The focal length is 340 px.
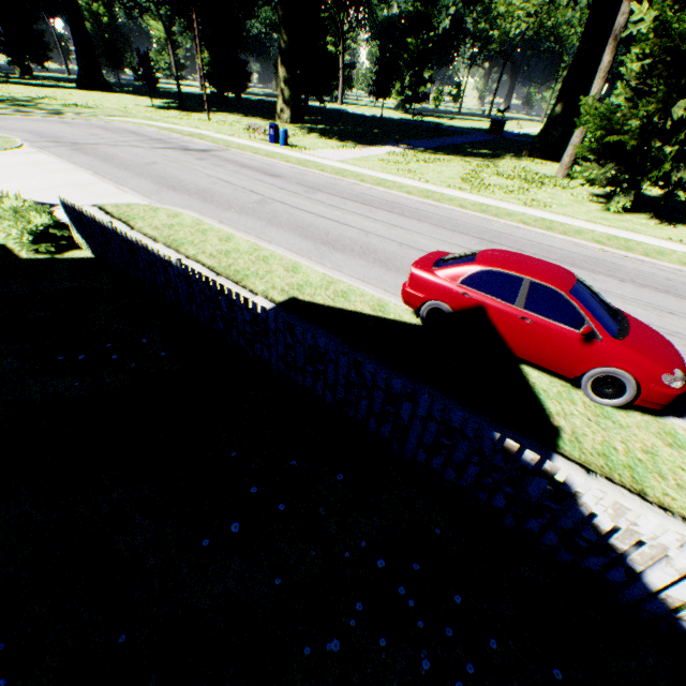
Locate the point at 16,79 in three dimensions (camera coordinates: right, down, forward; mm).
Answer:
(-51533, -41548, 54156)

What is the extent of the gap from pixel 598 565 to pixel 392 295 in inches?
243

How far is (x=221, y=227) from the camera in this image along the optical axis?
10.7 m

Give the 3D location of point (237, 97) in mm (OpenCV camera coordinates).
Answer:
(-14602, -34022, 47438)

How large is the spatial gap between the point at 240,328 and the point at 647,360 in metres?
6.39

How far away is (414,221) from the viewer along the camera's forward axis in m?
13.2

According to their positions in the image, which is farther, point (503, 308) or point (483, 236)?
point (483, 236)

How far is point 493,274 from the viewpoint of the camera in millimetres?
6098

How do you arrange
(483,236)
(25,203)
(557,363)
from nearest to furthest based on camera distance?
(557,363)
(25,203)
(483,236)

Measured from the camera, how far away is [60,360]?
5664 millimetres

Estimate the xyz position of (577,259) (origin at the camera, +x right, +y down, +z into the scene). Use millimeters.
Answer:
(7746, -2747, 11344)

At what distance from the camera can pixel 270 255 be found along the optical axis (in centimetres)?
938

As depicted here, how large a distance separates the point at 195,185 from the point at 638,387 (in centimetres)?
1600

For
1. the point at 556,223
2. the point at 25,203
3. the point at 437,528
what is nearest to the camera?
the point at 437,528

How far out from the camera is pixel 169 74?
76750mm

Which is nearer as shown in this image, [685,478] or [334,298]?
[685,478]

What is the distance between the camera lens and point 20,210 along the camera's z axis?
9047 millimetres

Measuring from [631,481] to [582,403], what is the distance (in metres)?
1.42

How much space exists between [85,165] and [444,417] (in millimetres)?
19633

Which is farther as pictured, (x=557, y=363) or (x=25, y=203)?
(x=25, y=203)

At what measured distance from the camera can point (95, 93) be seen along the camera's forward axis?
46031mm

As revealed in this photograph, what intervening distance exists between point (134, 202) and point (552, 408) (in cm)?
1409

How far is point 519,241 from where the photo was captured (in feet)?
40.4
